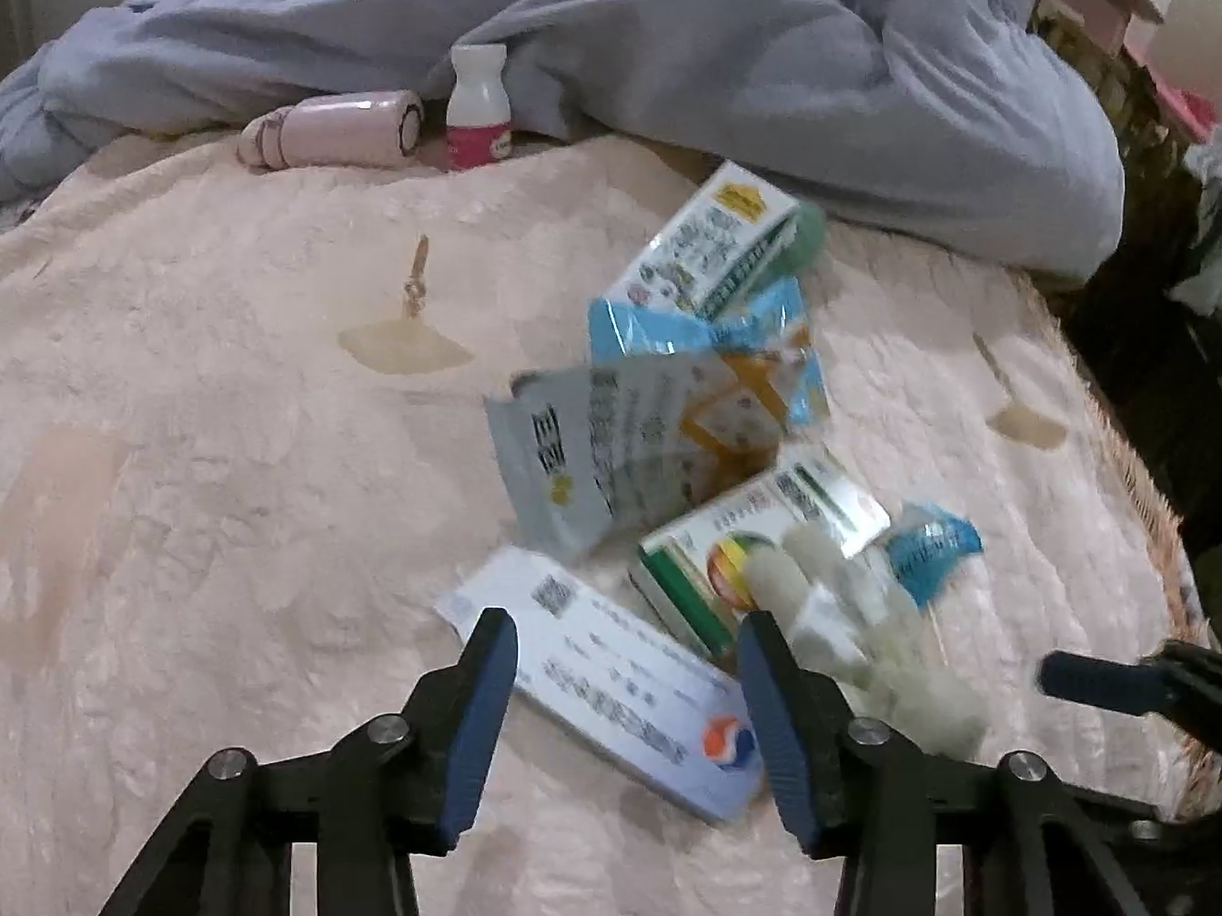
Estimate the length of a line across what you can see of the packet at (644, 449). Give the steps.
True size ≈ 10.9 cm
Edges: (501, 473), (786, 426)
Size in the image = √((786 - 501)² + (473 - 426)²) = 289 px
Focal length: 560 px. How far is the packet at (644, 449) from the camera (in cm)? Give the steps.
Depth = focal length · true size / size in the image = 560 · 10.9 / 289 = 21.1 cm
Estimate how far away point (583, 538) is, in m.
0.22
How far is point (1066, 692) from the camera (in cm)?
15.6
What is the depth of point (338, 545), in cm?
20.4
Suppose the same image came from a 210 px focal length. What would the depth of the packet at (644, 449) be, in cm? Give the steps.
Depth = focal length · true size / size in the image = 210 · 10.9 / 289 = 7.9 cm
